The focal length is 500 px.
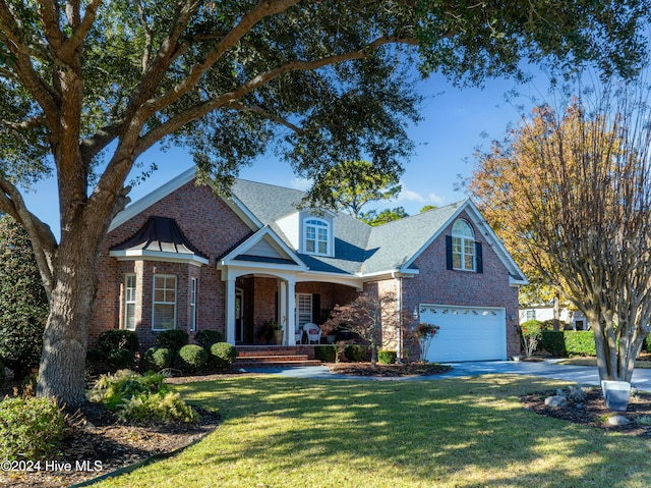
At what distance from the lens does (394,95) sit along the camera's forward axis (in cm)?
1175

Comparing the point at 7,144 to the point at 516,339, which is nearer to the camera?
the point at 7,144

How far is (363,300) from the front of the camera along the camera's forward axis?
56.7 feet

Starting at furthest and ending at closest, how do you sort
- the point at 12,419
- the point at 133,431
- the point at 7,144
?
the point at 7,144
the point at 133,431
the point at 12,419

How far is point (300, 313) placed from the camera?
22.1 metres

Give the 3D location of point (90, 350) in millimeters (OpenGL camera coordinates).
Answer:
(-6471, -2935, -13781)

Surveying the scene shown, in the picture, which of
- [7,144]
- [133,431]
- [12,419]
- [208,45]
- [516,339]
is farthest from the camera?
[516,339]

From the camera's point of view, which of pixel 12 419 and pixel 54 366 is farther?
pixel 54 366

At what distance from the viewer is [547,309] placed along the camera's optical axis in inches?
1681

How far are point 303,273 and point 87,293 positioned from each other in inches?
480

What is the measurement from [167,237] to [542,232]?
11.6 metres

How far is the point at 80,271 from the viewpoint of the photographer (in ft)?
25.1

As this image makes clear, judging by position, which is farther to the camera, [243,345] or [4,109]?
[243,345]

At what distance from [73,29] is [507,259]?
1939 cm

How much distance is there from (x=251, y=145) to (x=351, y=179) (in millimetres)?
2857

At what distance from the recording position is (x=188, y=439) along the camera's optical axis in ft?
21.8

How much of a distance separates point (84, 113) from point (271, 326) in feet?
32.5

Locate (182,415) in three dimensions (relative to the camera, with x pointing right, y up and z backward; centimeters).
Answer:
(-213, -255, -748)

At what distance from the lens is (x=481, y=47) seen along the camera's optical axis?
367 inches

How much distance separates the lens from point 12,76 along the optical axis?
8781 millimetres

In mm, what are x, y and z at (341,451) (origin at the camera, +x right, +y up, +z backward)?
(192, -2523, -6098)

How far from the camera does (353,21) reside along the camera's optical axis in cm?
992

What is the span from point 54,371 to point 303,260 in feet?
43.8
